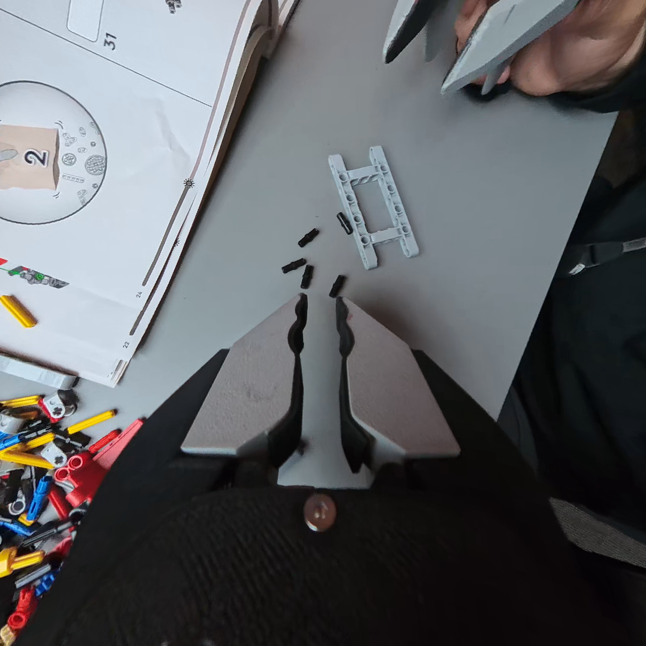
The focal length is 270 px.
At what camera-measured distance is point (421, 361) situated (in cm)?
9.0

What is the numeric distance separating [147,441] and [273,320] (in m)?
0.058

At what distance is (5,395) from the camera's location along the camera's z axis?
0.154m

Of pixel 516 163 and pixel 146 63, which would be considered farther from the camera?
pixel 516 163

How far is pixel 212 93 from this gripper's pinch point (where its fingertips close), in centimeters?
14.5

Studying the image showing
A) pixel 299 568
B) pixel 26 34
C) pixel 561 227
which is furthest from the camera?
pixel 561 227

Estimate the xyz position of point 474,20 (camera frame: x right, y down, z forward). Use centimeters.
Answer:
(9.6, -19.2, 17.2)

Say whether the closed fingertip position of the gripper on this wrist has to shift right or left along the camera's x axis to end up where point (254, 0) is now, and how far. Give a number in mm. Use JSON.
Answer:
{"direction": "left", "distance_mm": 40}

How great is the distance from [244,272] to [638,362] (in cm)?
31.5

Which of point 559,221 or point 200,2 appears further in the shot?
point 559,221

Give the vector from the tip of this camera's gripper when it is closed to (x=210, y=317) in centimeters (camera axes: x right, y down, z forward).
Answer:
(-7.3, 1.1, 2.3)

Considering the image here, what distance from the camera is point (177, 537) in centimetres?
4.7

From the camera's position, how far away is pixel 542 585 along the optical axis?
42 mm

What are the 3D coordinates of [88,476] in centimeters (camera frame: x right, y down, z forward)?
(-12.6, 8.2, 14.6)

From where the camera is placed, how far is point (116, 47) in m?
0.161

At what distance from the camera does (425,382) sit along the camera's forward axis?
8.2 cm

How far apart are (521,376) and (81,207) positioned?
0.420m

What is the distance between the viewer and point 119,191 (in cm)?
17.0

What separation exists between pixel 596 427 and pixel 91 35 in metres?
0.477

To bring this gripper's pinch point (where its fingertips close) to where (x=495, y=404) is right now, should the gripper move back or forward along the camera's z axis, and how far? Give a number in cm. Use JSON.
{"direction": "forward", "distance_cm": 4.2}

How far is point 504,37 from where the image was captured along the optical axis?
113mm

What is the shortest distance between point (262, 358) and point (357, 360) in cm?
3.2

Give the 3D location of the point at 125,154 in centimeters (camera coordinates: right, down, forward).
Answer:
(-12.4, -10.6, 17.0)

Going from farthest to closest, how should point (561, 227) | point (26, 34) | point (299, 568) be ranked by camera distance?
point (561, 227), point (26, 34), point (299, 568)

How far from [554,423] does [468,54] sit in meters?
0.330

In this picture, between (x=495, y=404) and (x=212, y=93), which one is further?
(x=495, y=404)

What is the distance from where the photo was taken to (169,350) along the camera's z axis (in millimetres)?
170
